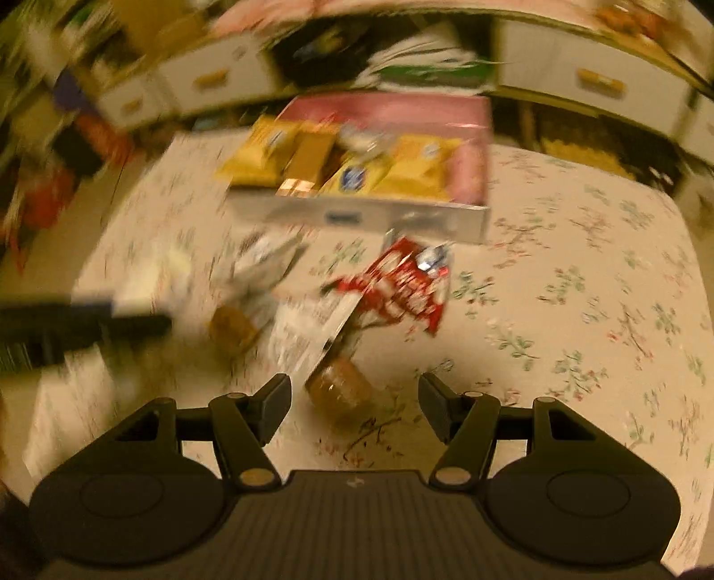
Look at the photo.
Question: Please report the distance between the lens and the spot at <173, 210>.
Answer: Approx. 38cm

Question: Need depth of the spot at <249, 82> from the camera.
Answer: Approx. 71cm

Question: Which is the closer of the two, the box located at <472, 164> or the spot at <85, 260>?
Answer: The box located at <472, 164>

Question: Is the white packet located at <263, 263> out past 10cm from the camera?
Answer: Yes

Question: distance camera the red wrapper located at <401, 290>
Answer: Approx. 24cm

